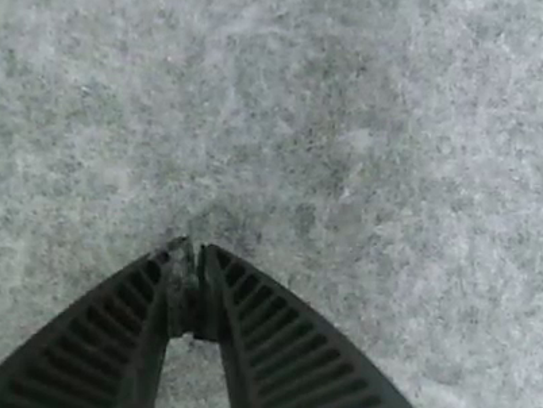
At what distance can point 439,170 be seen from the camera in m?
0.174

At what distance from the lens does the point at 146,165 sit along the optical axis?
0.144 meters

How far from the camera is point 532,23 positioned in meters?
0.189

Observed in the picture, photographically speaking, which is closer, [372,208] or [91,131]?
[91,131]

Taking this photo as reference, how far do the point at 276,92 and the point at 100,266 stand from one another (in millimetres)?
62

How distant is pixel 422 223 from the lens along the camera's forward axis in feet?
0.562

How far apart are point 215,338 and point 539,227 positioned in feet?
0.372

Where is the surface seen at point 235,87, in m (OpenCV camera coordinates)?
(-0.009, -0.030, 0.153)

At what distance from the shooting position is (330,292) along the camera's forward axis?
0.160 meters

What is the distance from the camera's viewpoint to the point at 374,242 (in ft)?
0.543

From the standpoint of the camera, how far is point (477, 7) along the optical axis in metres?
0.182

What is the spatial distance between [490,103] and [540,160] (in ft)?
0.079

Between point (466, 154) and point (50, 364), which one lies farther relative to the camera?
point (466, 154)

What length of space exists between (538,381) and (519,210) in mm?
49

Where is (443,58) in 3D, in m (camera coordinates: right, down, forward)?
(0.050, -0.042, 0.176)

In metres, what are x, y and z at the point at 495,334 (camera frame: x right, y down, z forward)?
(0.063, 0.037, 0.179)

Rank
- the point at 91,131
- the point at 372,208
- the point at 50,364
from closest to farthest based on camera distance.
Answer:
1. the point at 50,364
2. the point at 91,131
3. the point at 372,208

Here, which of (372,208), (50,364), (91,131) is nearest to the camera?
(50,364)

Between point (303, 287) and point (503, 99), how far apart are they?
85mm

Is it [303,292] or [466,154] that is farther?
[466,154]

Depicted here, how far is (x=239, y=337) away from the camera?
10.3 cm

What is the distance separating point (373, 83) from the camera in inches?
6.59

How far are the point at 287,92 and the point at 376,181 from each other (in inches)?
1.36
